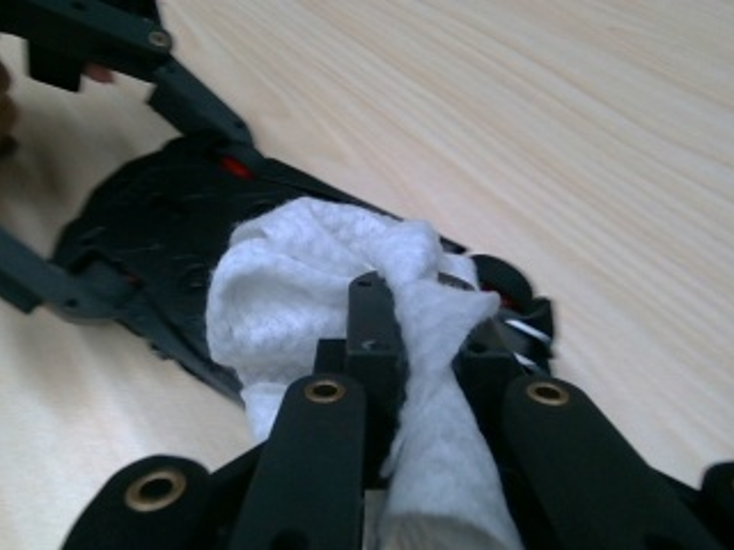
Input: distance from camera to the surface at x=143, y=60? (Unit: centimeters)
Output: 16.3 cm from the camera.
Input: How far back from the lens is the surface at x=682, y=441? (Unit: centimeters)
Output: It's roughly 13.9 cm from the lens.
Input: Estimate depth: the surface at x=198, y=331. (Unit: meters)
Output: Looks like 0.132 m.
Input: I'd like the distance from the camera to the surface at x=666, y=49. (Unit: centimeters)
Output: It's 24.3 cm away.
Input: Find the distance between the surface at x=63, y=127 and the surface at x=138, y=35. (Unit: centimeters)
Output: About 9.3 cm.
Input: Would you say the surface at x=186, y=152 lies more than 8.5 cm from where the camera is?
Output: yep
